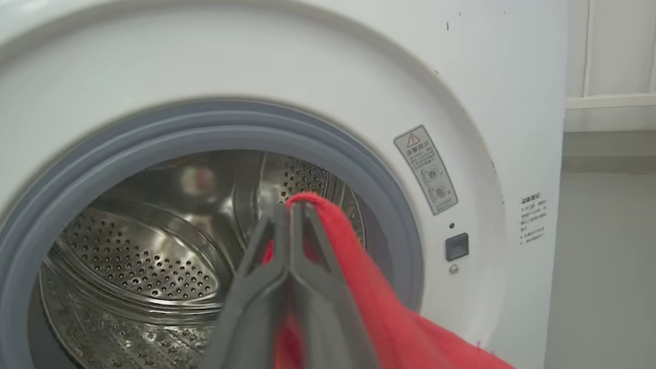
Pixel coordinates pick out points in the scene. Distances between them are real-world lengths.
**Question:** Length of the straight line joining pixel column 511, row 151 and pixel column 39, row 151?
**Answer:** about 13.1 inches

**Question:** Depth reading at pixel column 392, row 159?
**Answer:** about 12.2 inches

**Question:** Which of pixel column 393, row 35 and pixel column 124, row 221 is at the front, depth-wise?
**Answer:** pixel column 393, row 35

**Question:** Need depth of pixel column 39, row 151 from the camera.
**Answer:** about 8.7 inches

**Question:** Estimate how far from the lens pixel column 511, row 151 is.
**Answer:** about 12.8 inches

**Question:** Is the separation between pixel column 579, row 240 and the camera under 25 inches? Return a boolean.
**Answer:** false

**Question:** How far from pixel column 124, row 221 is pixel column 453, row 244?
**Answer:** about 20.1 inches

